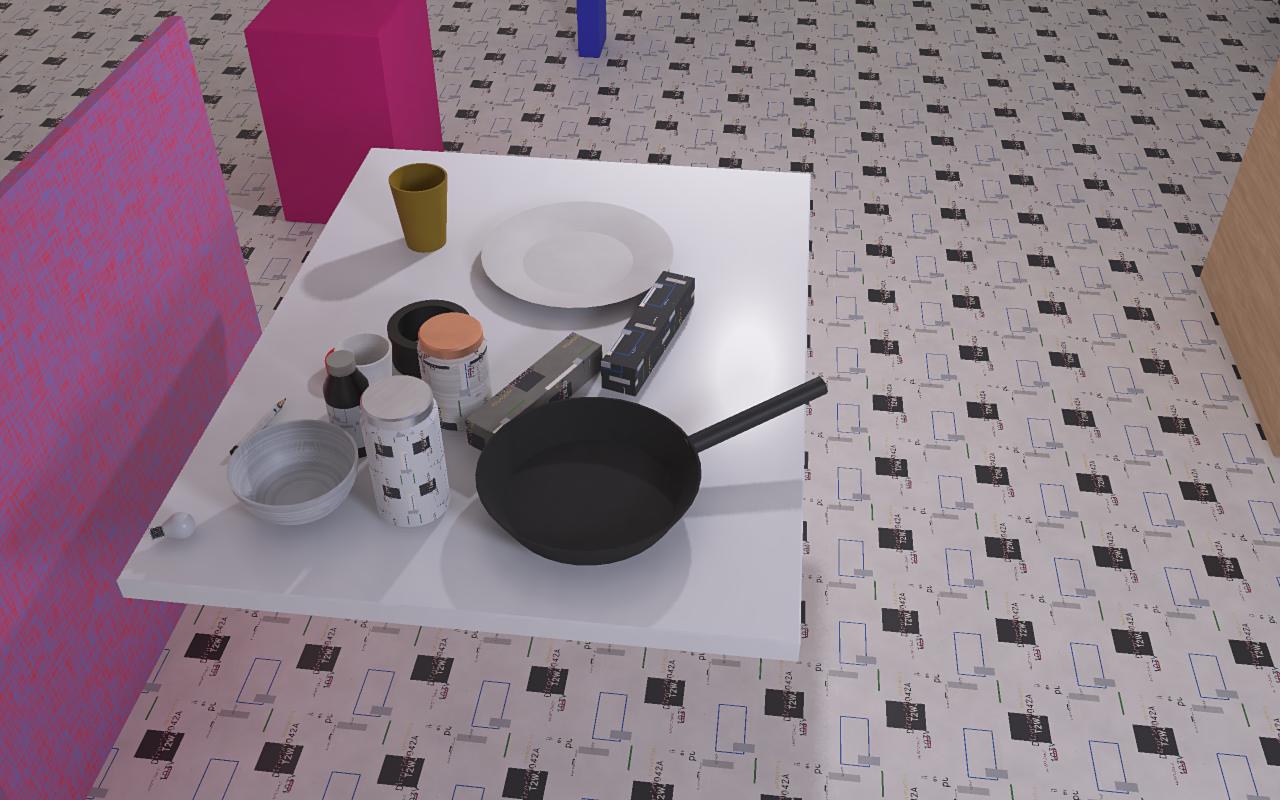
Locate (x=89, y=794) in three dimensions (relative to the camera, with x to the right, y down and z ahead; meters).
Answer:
(-0.781, 0.560, 1.721)

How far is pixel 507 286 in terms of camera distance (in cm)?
159.3

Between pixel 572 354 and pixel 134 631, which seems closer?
pixel 572 354

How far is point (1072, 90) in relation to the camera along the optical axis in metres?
3.410

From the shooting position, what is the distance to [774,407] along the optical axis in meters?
1.341

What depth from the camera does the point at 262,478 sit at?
4.322ft

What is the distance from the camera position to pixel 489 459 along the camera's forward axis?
1313 millimetres

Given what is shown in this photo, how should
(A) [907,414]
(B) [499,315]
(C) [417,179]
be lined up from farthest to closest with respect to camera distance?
(A) [907,414] → (C) [417,179] → (B) [499,315]

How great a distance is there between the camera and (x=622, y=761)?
1.762 m

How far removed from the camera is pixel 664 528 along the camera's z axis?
1.222 m

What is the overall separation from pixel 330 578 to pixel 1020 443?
1.479 metres

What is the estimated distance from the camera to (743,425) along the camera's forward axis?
1.334 metres

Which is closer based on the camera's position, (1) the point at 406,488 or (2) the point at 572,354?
(1) the point at 406,488

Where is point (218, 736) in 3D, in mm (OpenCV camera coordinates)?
(-624, 498, 1794)

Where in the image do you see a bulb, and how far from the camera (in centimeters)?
[175, 526], 125.4 centimeters

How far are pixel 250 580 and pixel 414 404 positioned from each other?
0.815 feet

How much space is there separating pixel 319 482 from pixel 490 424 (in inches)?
7.74

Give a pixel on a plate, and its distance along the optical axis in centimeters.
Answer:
[577, 254], 167.6 centimeters

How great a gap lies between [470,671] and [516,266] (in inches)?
25.78
